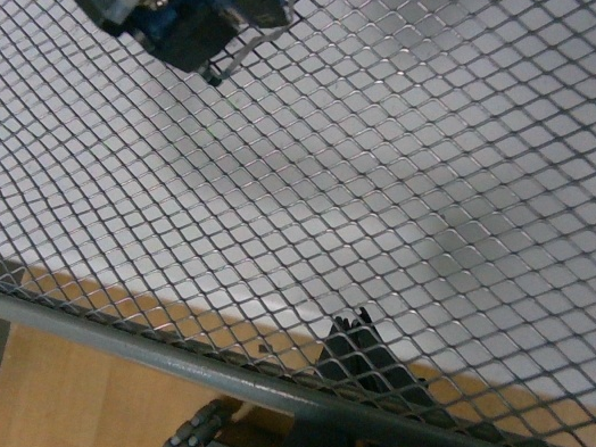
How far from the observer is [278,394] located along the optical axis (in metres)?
0.077

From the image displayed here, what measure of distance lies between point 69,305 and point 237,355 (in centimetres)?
3.8

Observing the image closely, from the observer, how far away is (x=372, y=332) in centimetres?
9.2

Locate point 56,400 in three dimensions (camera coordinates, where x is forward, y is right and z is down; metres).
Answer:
(0.965, -0.522, 0.383)

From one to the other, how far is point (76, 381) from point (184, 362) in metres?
1.037

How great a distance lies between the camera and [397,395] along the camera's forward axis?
0.244 feet

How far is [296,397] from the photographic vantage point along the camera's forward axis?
76 mm

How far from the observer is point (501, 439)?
69 mm

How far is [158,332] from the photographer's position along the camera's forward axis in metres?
0.089

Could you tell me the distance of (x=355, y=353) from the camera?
0.085 metres

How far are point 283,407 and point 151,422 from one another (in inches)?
37.78

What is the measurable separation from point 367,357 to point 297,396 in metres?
0.016

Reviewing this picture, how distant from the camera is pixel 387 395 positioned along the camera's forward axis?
7.5cm

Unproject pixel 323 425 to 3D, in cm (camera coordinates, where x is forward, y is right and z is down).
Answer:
(6.9, 0.4, 3.1)

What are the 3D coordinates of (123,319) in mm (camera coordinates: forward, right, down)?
(91, -35, 19)

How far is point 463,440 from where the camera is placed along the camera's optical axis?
0.065m
